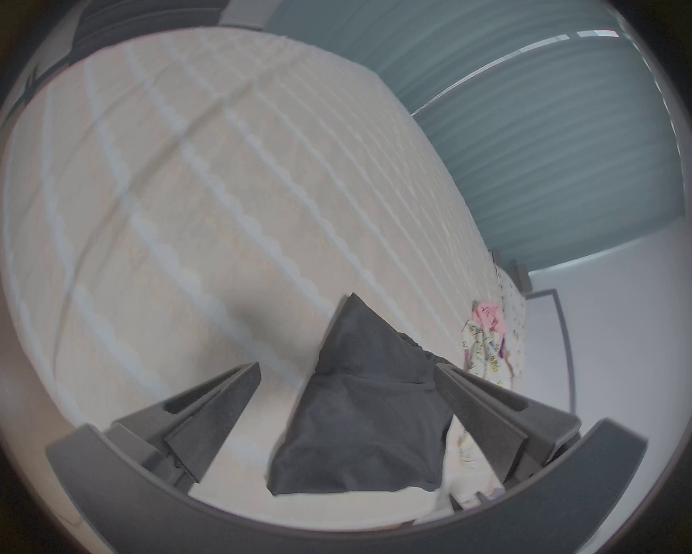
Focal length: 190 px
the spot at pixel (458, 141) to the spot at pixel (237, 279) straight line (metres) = 1.572
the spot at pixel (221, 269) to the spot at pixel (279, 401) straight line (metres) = 0.126
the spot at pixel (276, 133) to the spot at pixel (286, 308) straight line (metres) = 0.229
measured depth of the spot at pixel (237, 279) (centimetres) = 14.8
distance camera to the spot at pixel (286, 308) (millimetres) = 171
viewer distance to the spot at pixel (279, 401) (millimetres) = 142
